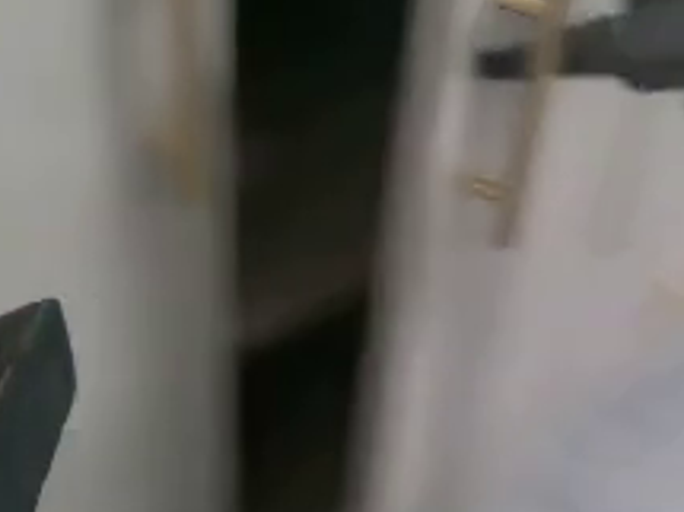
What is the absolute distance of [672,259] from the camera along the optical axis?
2.991ft

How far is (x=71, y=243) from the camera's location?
1.663 feet

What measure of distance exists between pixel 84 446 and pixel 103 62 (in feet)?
0.764

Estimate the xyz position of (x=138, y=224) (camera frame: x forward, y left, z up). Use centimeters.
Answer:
(53.6, 10.3, 1.5)

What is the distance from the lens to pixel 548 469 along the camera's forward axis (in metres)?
1.130

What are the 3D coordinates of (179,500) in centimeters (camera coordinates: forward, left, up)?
(69.7, 11.1, -16.7)

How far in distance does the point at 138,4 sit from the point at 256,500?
17.03 inches

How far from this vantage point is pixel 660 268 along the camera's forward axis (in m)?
0.898

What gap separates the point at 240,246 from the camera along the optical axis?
61.4cm

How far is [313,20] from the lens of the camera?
1.851ft

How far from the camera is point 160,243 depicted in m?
0.554

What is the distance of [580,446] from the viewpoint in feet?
3.806

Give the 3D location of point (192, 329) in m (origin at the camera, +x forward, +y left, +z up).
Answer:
(0.612, 0.088, -0.044)

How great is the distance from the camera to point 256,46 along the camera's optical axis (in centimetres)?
54.1
